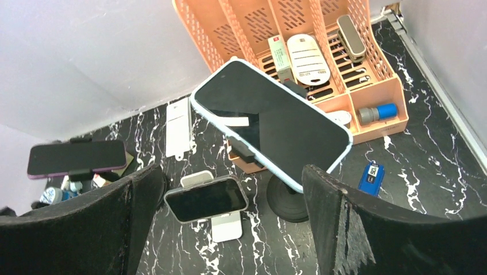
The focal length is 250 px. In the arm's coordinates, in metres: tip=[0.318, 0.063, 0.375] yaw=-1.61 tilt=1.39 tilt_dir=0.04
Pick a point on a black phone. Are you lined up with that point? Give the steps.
Black phone: pixel (56, 158)
Going straight down, the gripper lands at: (317, 238)
Gap right in the picture ≈ -0.384 m
Gap up in the picture ≈ 0.121 m
Picture right, in the arm's axes = (cos(yaw), sin(yaw)) = (cos(-1.61), sin(-1.61)) = (-0.039, -0.999)
Picture up, in the arm's axes = (-sin(yaw), cos(yaw)) = (0.999, -0.039)
Move = gap right · picture right + gap up · picture up = -0.384 · (-0.039, -0.999) + 0.121 · (0.999, -0.039) = (0.136, 0.379) m
Goal = tip + move = (0.318, 0.063) + (0.136, 0.379) = (0.454, 0.442) m
Length of the move = √(0.136² + 0.379²) = 0.403 m
Lined up (within 0.02 m)? 0.403 ≥ 0.02, so no
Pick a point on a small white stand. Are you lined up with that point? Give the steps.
Small white stand: pixel (225, 223)
Going straight down, the gripper lands at: (317, 238)
Gap right in the picture ≈ -0.179 m
Gap up in the picture ≈ 0.039 m
Picture right, in the arm's axes = (cos(yaw), sin(yaw)) = (cos(-1.61), sin(-1.61)) = (-0.039, -0.999)
Picture up, in the arm's axes = (-sin(yaw), cos(yaw)) = (0.999, -0.039)
Move = gap right · picture right + gap up · picture up = -0.179 · (-0.039, -0.999) + 0.039 · (0.999, -0.039) = (0.046, 0.177) m
Goal = tip + move = (0.318, 0.063) + (0.046, 0.177) = (0.364, 0.240) m
Length of the move = √(0.046² + 0.177²) = 0.183 m
Lined up (within 0.02 m)? 0.183 ≥ 0.02, so no
